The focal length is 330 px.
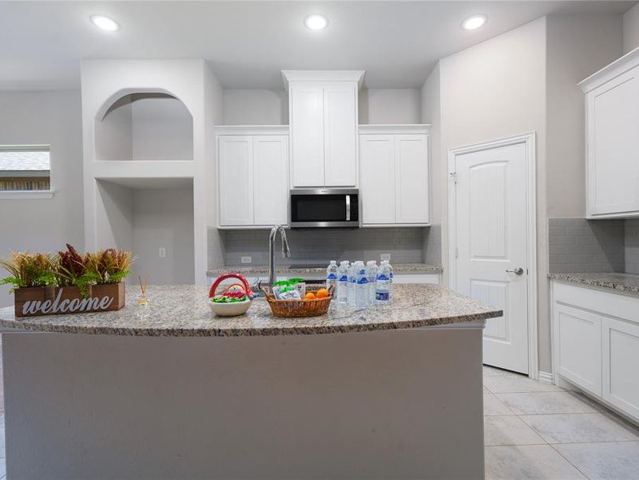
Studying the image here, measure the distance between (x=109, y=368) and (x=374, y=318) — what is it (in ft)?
3.77

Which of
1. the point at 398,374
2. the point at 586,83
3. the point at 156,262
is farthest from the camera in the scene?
the point at 156,262

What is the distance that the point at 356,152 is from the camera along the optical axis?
11.7 feet

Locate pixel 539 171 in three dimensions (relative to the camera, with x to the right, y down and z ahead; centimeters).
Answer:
(181, -56, 269)

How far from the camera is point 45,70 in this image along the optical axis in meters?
3.51

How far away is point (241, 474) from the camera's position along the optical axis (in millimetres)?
1434

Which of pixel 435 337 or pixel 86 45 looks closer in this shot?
pixel 435 337

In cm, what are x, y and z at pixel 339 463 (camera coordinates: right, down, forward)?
(9, 95, 142)

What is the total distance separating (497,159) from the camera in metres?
2.92

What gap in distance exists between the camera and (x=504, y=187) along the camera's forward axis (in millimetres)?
2887

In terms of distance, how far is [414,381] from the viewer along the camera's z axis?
4.63ft

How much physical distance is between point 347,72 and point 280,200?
5.02ft

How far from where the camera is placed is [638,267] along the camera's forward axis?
251 centimetres

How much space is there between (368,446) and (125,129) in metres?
4.07

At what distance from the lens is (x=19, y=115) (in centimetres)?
398

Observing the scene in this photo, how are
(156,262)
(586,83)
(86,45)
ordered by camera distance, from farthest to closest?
(156,262) > (86,45) > (586,83)

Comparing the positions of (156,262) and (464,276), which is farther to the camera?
(156,262)

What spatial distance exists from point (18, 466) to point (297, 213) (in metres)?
2.66

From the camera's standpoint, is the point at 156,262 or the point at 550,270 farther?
the point at 156,262

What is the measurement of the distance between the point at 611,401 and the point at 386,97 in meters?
3.55

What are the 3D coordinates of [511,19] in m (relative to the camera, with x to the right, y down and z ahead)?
(1.60, -1.83, 2.71)

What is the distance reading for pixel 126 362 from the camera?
4.73 ft

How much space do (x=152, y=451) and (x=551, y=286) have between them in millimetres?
2927
